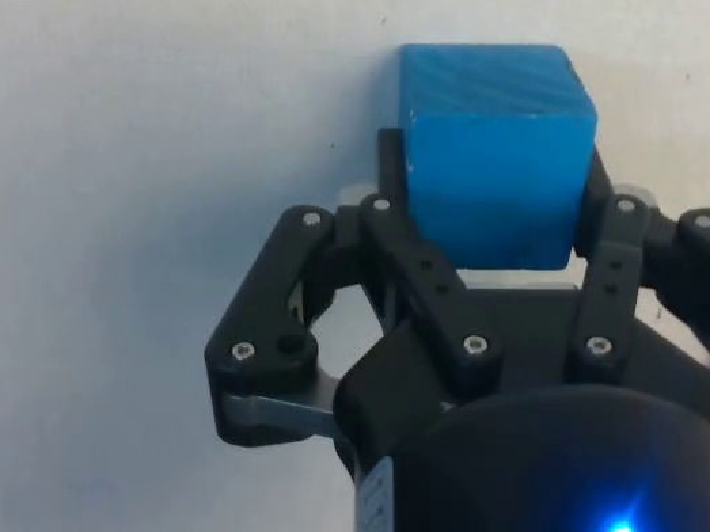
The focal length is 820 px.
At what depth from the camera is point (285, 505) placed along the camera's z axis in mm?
374

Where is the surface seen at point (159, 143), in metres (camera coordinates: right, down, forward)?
(-0.063, -0.040, 0.270)

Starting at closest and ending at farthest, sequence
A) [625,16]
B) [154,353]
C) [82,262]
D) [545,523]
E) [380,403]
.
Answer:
1. [545,523]
2. [380,403]
3. [625,16]
4. [82,262]
5. [154,353]

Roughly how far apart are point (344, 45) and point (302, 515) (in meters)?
0.221

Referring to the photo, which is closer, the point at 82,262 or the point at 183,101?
the point at 183,101

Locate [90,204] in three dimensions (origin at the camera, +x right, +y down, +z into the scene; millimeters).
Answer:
(-90, -21, 282)

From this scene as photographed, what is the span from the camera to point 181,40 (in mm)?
251

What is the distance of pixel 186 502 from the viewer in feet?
1.217

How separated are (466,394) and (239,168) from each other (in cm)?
15.9

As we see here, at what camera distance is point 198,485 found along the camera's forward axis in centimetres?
36.4

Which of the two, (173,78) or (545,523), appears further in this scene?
(173,78)

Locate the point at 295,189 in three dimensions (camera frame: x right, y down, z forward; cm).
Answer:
(-2.0, -2.6, 28.1)

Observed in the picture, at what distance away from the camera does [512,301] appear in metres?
0.158

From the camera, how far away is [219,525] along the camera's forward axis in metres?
0.381

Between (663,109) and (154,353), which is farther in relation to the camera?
(154,353)

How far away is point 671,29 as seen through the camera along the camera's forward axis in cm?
25.2

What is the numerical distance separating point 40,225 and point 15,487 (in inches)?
5.47

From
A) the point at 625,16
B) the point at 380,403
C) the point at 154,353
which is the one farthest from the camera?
the point at 154,353

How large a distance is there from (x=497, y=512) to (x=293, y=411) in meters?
0.054

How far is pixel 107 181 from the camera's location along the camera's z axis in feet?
0.910

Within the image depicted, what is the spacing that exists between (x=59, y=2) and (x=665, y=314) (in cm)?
25.0

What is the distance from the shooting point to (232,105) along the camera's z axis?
0.263 metres

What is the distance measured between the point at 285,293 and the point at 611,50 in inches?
5.79
